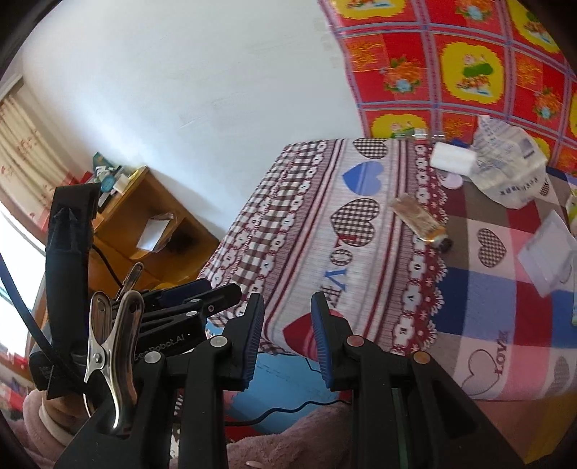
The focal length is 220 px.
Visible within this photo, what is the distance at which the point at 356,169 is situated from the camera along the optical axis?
1.193 ft

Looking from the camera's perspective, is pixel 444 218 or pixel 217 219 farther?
pixel 217 219

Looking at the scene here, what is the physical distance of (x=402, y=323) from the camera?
206mm

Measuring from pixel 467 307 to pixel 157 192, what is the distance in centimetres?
126.5

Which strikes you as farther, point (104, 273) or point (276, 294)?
point (104, 273)

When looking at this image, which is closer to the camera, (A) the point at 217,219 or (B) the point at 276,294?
(B) the point at 276,294

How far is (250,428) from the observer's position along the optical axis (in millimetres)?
739

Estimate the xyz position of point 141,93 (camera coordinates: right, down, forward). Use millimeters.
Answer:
(-476, -475, 473)

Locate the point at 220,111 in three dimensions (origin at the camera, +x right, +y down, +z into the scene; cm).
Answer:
(-17.7, -33.3, 47.8)

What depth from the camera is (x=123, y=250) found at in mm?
1167

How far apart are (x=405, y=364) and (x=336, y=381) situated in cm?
2.9

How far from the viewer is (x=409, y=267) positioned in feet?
0.78

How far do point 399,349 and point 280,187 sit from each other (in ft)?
1.09

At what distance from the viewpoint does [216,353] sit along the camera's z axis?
73 mm

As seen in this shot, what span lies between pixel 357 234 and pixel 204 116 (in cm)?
51.2

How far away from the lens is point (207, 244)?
57.09 inches

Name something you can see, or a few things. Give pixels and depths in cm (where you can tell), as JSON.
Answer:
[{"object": "paper", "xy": [548, 249]}, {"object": "block", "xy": [453, 159], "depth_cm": 25.9}, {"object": "bag", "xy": [512, 170]}]

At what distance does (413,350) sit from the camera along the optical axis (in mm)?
184
